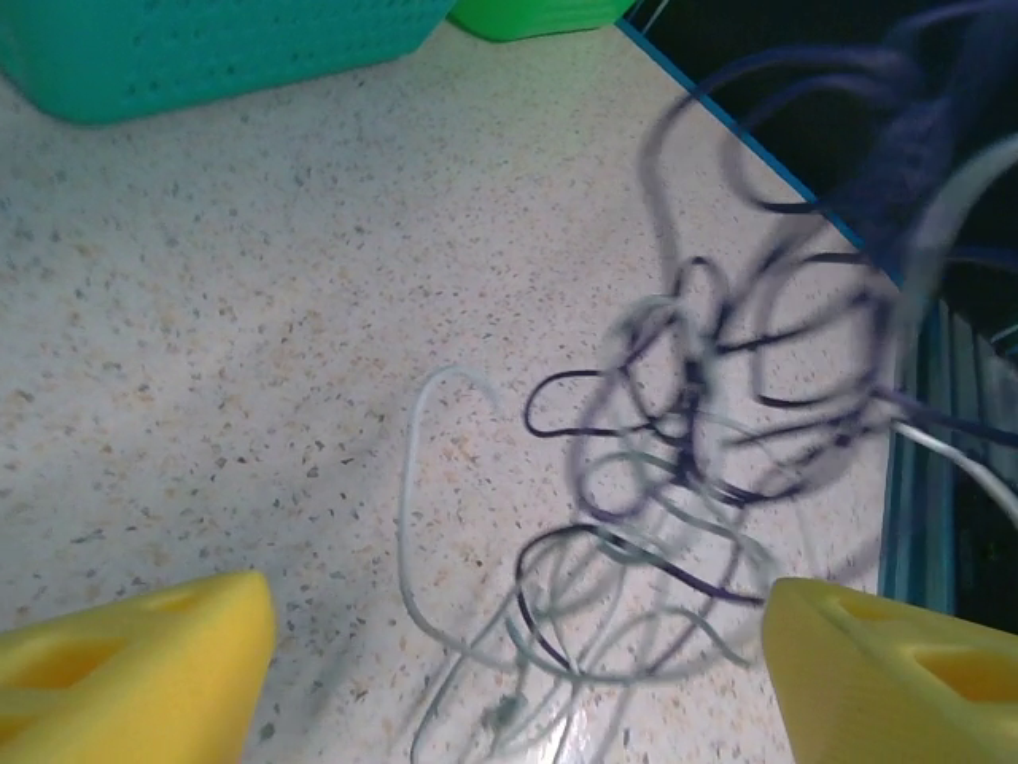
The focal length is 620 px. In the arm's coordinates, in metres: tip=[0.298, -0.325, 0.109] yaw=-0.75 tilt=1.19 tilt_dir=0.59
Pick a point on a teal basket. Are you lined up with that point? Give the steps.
Teal basket: at (93, 62)
Where the gripper would land, going straight down: (337, 711)
Error right in the image: about -0.117 m
Error up in the image: about 0.161 m
Image right, in the arm's axes = (cos(yaw), sin(yaw)) = (cos(-0.75), sin(-0.75)) = (0.732, -0.682)
Image up, in the arm's axes = (-sin(yaw), cos(yaw)) = (0.682, 0.732)
Move = error right * image right + error up * image up = -0.117 * (0.732, -0.682) + 0.161 * (0.682, 0.732) = (0.024, 0.198) m
Target = tip + move = (0.298, -0.325) + (0.024, 0.198) = (0.322, -0.127) m
Distance to move = sqrt(0.024^2 + 0.198^2) = 0.199 m
Lined up (within 0.02 m)? 0.199 >= 0.02, so no
